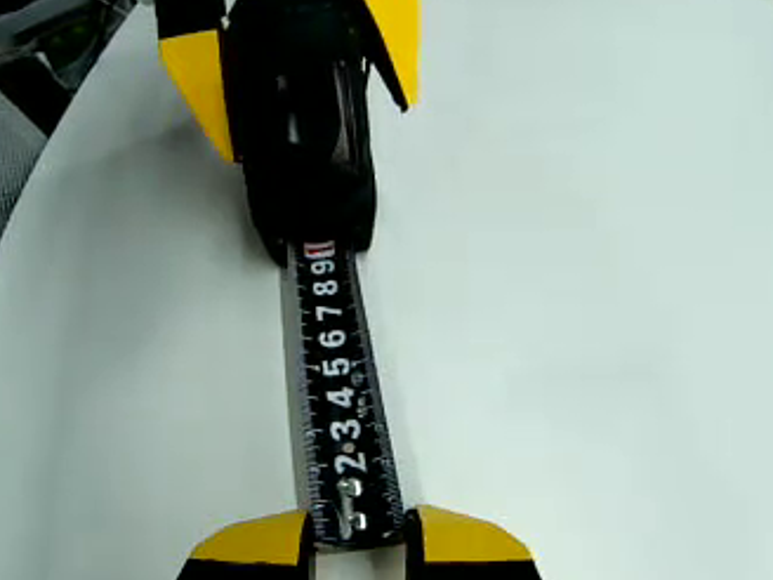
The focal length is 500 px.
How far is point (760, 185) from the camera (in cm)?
20.8
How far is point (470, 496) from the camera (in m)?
0.129
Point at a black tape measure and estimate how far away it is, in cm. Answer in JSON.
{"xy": [352, 496], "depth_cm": 11.9}
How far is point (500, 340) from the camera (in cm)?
16.1
